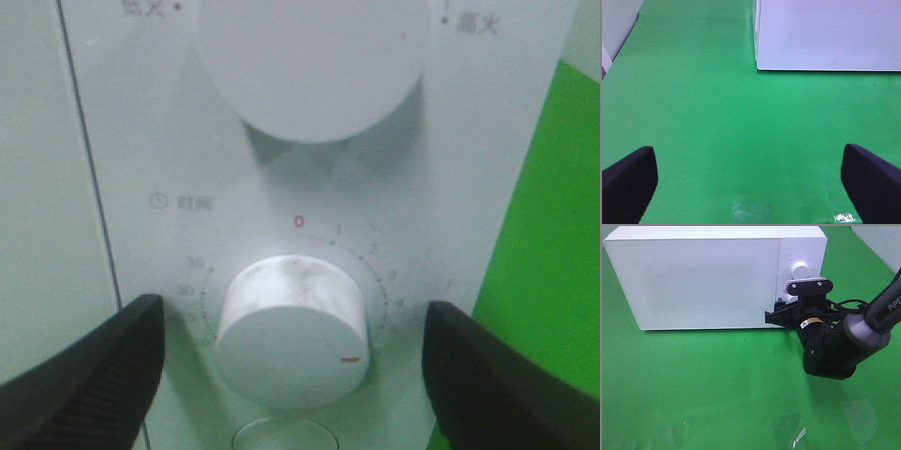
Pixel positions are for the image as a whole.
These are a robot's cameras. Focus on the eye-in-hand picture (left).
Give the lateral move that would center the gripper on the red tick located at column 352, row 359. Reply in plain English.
Looks like 0.5 inches to the right.

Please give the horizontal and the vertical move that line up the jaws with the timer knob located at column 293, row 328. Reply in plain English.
Just 0.1 inches to the left and 0.3 inches up.

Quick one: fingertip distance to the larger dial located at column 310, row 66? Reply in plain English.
That's about 2.7 inches.

